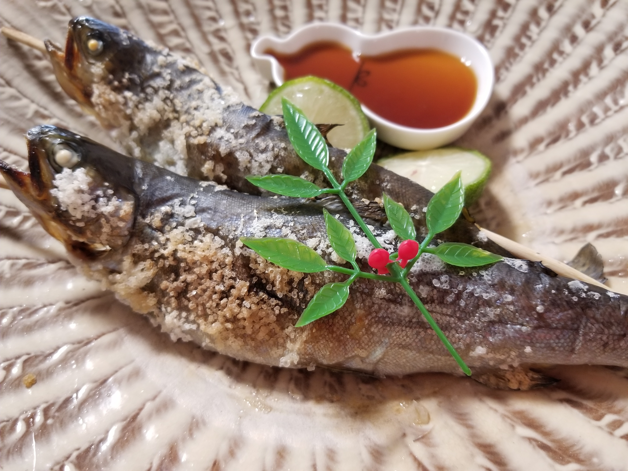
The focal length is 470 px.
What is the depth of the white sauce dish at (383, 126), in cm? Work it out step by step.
Edge pixels: (255, 64), (494, 74)
Physical size ≈ 11.0 cm
Size in pixels = √((494 − 255)² + (74 − 64)²) = 239 px
Distance = focal length × physical size / size in pixels = 470 × 11.0 / 239 = 21.6 cm
